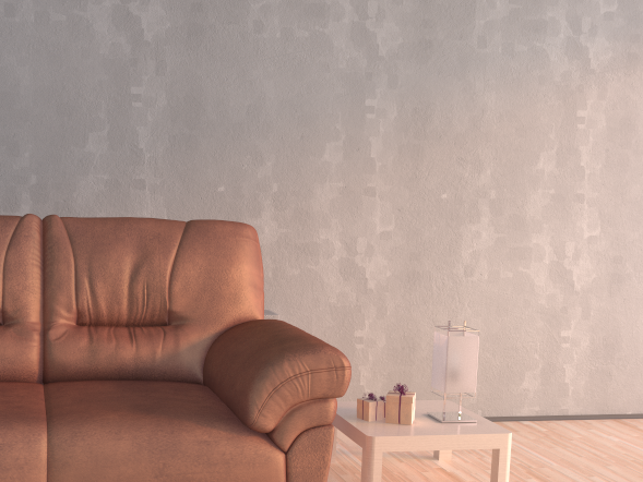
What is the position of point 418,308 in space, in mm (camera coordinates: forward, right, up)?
(4565, 450, -315)

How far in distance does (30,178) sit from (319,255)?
132 centimetres

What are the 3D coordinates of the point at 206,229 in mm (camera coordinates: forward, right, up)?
(3303, -392, 40)

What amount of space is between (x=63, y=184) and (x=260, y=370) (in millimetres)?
1831

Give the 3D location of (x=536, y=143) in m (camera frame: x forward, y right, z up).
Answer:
(4.69, 1.00, 0.45)

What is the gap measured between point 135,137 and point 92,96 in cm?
25

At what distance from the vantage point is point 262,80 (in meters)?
4.28

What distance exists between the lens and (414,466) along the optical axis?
384 centimetres

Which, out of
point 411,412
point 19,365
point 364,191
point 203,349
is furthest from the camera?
point 364,191

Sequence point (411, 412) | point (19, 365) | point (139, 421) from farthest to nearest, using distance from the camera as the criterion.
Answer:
point (411, 412), point (19, 365), point (139, 421)

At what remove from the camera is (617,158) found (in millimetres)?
4823

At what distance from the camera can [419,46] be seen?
4.49 meters

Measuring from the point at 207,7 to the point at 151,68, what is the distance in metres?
0.36

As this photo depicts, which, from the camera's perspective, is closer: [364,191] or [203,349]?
[203,349]

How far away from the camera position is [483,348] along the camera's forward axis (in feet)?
15.3

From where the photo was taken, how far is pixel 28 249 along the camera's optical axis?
308cm

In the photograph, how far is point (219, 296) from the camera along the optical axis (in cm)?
322

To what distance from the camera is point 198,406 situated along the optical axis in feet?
8.93

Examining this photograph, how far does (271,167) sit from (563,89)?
4.78 feet

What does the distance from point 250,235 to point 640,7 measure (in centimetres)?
249

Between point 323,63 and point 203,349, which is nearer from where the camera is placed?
point 203,349

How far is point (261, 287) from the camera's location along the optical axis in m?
3.34
